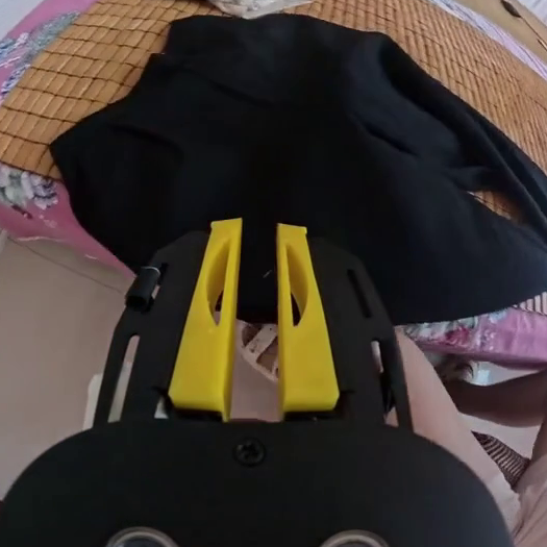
point x=70, y=289 observed depth - 82 cm
point x=17, y=334 observed depth - 75 cm
point x=250, y=409 observed depth - 89 cm
